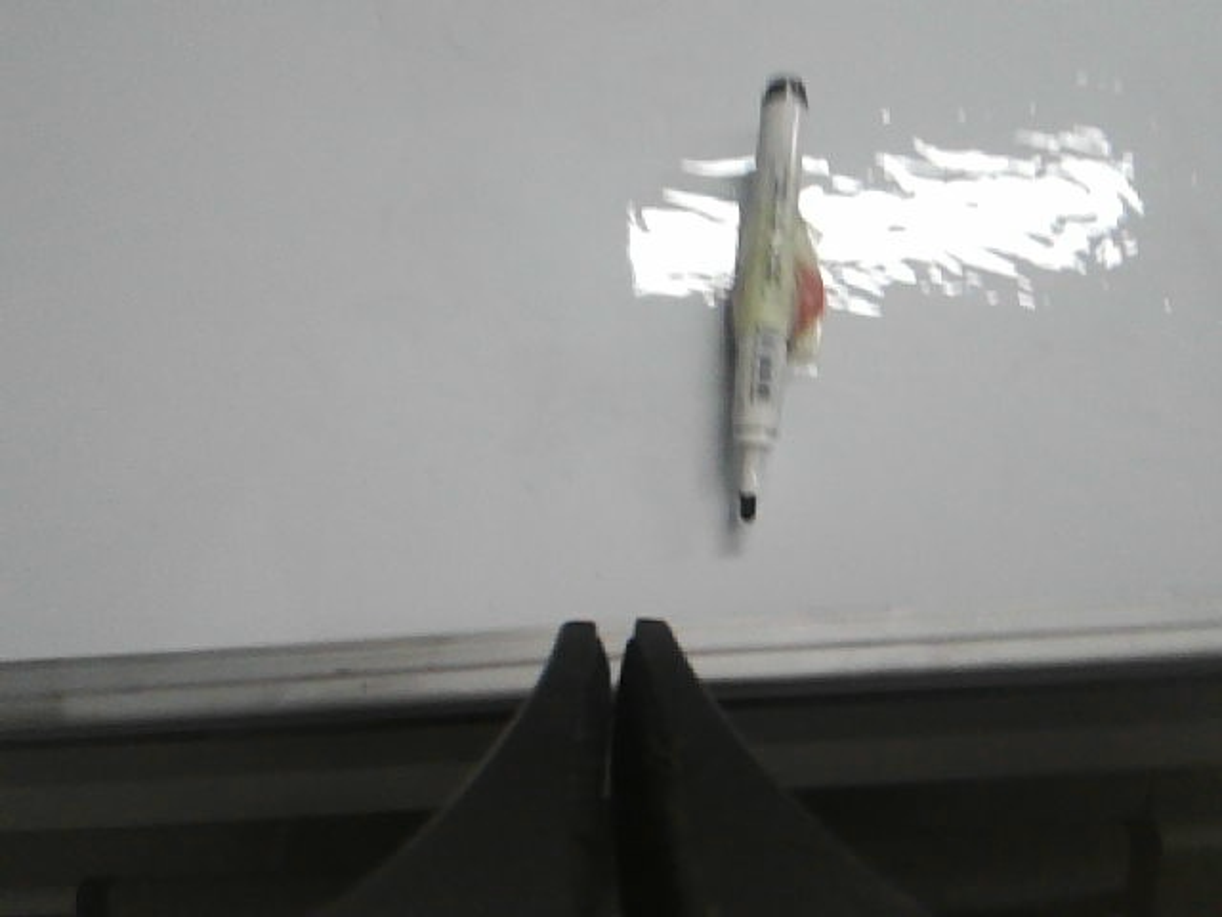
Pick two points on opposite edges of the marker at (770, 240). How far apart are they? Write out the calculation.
Real size: about 14.0 cm
Endpoints: (746, 520), (785, 77)
Apparent size = sqrt((785 - 746)^2 + (520 - 77)^2) = 445 px
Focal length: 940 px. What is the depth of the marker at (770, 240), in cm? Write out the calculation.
Distance from the camera = focal length * real size / apparent size = 940 * 14.0 / 445 = 29.6 cm
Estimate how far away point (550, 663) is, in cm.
9.9
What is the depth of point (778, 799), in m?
0.077
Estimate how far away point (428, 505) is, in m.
0.293
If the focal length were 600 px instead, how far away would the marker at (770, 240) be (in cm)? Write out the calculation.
Distance from the camera = focal length * real size / apparent size = 600 * 14.0 / 445 = 18.9 cm
